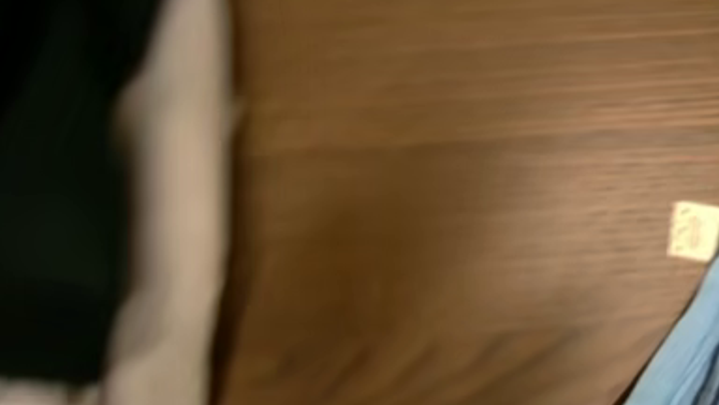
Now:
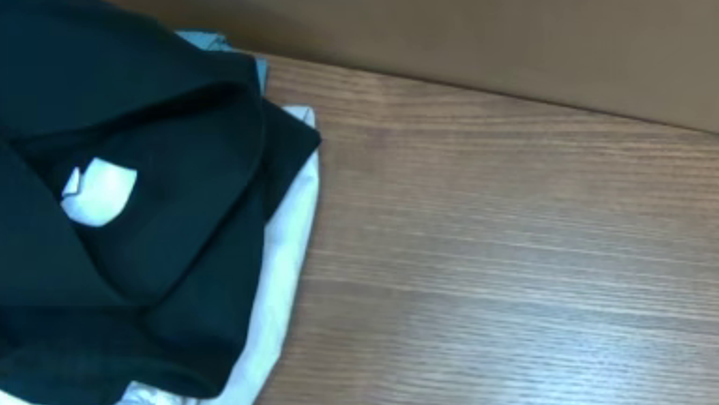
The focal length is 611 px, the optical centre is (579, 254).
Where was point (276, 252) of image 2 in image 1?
[166, 123]
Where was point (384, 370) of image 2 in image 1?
[401, 270]
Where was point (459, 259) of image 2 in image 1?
[479, 82]
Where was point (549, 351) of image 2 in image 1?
[642, 203]
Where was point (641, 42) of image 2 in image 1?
out of view
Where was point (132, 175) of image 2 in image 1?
out of view
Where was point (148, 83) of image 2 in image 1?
out of view
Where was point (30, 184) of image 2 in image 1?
out of view
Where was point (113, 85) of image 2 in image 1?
out of view
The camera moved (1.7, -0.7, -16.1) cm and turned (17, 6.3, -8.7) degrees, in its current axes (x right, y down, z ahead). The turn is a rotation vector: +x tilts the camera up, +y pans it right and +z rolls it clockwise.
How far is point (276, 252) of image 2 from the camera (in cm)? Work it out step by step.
In image 1: (166, 123)
Lens distortion: small
Corrected for the turn = (166, 123) rotated by (-17, -6.3, 8.7) degrees = (90, 234)
Shift in x = 90 - 276 = -186 px
Pixels from centre = 90 - 579 = -489 px
Depth = (focal length * move right - pixels from centre * move ahead) / shift = (611 * 1.7 - (-489) * (-16.1)) / (-186) = (1038.7 - 7872.9) / (-186) = -6834.2 / (-186) = 36.7 cm
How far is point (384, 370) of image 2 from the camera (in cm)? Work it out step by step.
In image 1: (401, 270)
Lens distortion: small
Corrected for the turn = (401, 270) rotated by (-17, -6.3, 8.7) degrees = (300, 426)
Shift in x = 300 - 384 = -84 px
Pixels from centre = 300 - 579 = -279 px
Depth = (focal length * move right - pixels from centre * move ahead) / shift = (611 * 1.7 - (-279) * (-16.1)) / (-84) = (1038.7 - 4491.9) / (-84) = -3453.2 / (-84) = 41.1 cm
